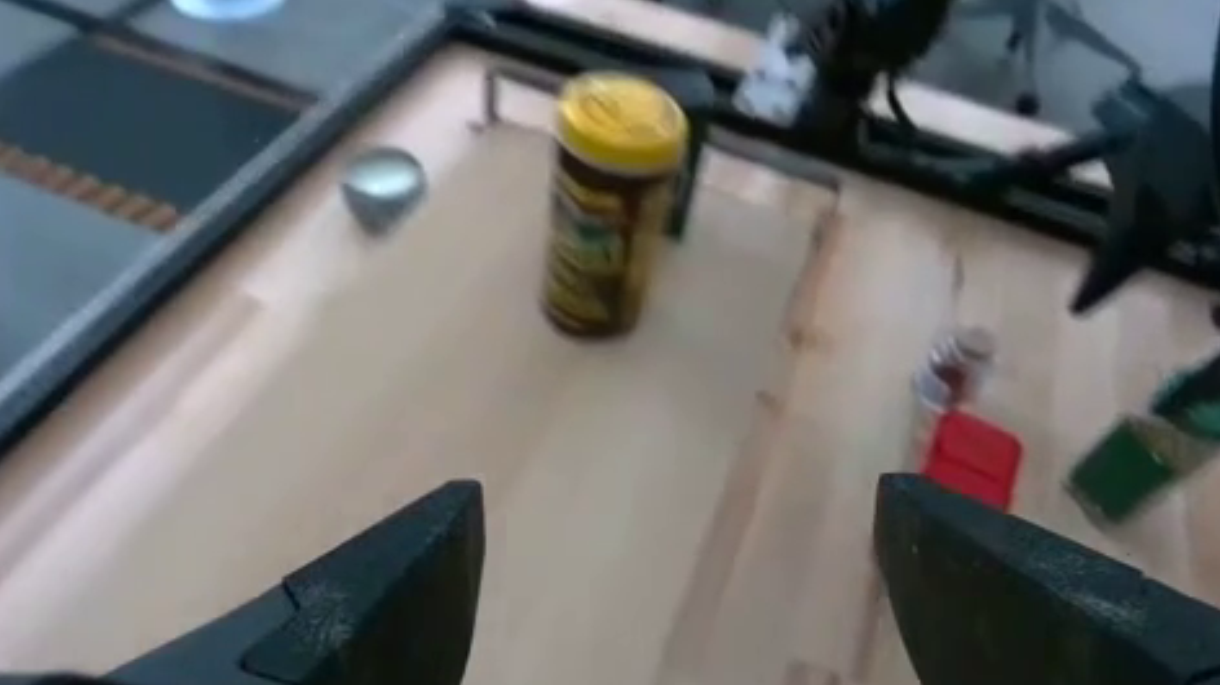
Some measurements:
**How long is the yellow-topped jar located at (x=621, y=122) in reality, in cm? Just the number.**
11.1

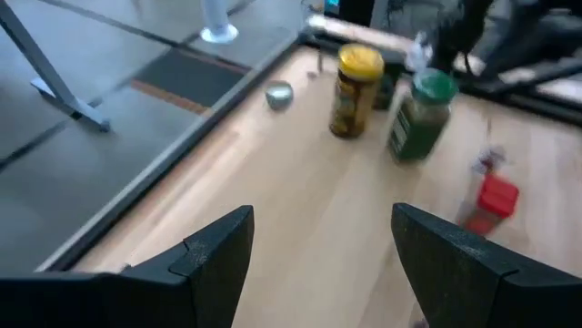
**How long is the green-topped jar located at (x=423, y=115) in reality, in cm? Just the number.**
10.6

